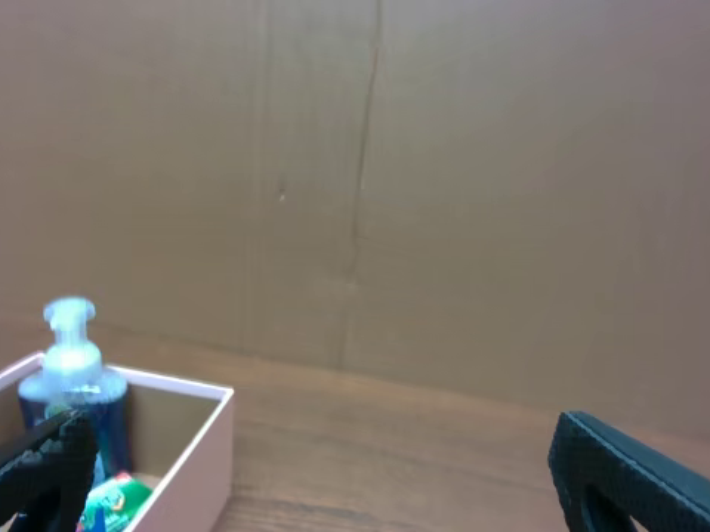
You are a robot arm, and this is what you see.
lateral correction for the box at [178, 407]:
Left.
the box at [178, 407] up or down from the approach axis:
Down.
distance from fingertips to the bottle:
0.34 m.
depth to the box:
0.41 m.
